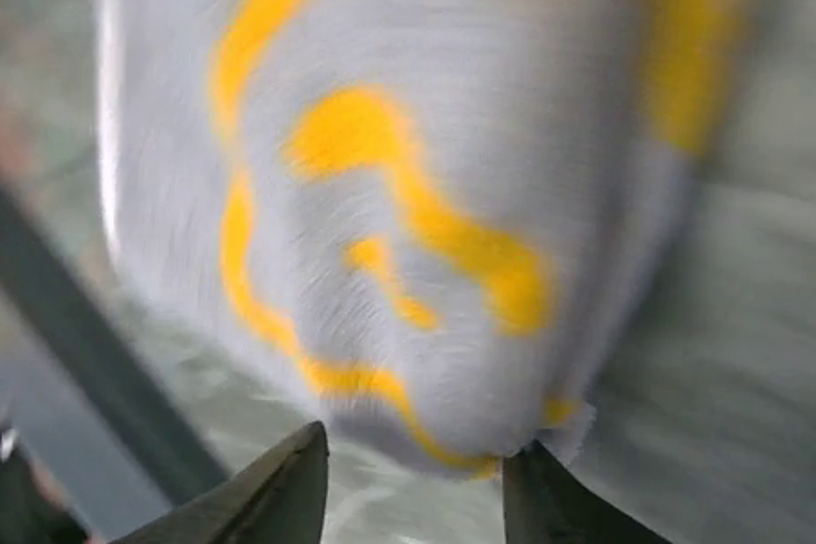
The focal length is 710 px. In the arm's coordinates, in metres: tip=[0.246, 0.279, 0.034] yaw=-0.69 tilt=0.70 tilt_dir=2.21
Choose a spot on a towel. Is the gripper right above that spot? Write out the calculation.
Towel: pixel (400, 150)
Spot straight below the gripper: (412, 440)
Offset right in the picture ~ -0.010 m
Offset up in the picture ~ 0.058 m
Picture right, in the arm's axes = (cos(yaw), sin(yaw)) = (cos(-0.69), sin(-0.69)) = (0.771, -0.637)
Picture up, in the arm's axes = (-sin(yaw), cos(yaw)) = (0.637, 0.771)
Move = offset right * picture right + offset up * picture up = -0.010 * (0.771, -0.637) + 0.058 * (0.637, 0.771) = (0.029, 0.051) m
Goal = tip + move = (0.246, 0.279) + (0.029, 0.051) = (0.275, 0.330) m
Distance to move = sqrt(0.029**2 + 0.051**2) = 0.059 m
Lined up (within 0.02 m)? 0.059 >= 0.02, so no
